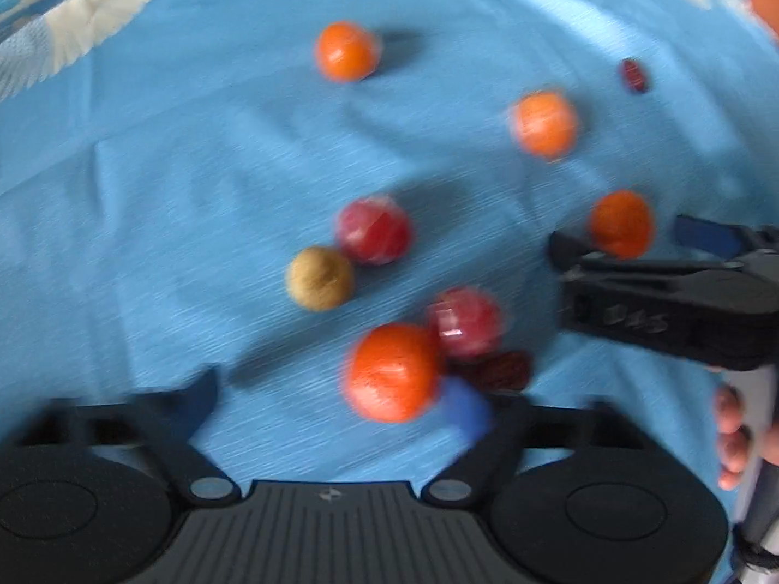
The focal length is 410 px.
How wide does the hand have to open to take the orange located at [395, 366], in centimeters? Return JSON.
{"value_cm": 3.3}
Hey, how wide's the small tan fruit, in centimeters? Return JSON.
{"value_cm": 2.7}
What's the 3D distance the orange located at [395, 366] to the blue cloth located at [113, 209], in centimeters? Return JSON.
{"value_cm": 16.3}
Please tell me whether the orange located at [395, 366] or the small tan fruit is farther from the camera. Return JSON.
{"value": "small tan fruit"}
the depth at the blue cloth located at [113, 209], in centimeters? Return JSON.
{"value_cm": 19.2}
